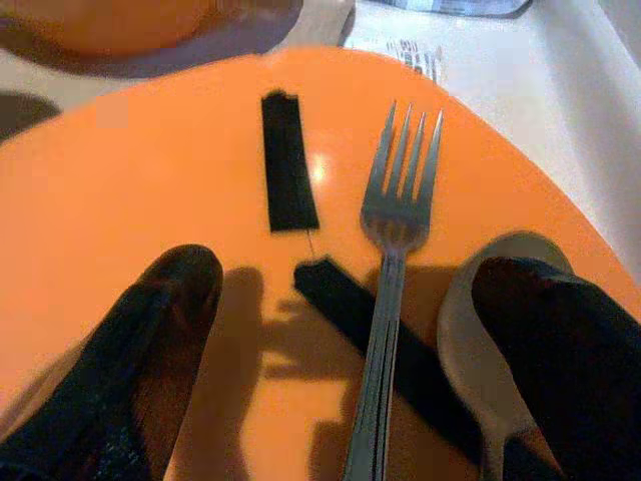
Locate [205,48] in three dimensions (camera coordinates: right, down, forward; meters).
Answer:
(-0.058, -0.095, 0.205)

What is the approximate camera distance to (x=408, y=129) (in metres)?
0.152

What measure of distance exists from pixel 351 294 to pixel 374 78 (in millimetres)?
94

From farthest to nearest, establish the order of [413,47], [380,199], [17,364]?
[413,47], [380,199], [17,364]

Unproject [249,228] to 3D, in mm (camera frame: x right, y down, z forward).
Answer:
(-23, -2, 131)

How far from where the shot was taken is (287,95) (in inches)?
6.28

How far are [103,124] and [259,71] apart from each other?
0.206 feet

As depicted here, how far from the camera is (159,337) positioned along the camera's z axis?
0.068 meters

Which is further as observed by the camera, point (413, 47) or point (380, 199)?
point (413, 47)

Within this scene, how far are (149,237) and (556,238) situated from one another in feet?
0.413

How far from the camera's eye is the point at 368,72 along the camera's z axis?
167mm

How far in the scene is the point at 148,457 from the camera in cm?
6.6

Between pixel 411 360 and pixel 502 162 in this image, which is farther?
pixel 502 162

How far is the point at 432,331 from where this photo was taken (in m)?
0.110

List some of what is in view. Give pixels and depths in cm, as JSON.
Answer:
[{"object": "fork", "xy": [392, 302], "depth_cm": 11.3}, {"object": "spoon bowl", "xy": [482, 332], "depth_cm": 10.2}, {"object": "longer black strip", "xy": [346, 302], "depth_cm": 11.7}, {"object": "short black strip", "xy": [287, 161], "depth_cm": 14.5}]

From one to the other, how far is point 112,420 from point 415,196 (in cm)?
10.7

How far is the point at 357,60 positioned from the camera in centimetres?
17.0

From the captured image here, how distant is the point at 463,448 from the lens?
94 mm
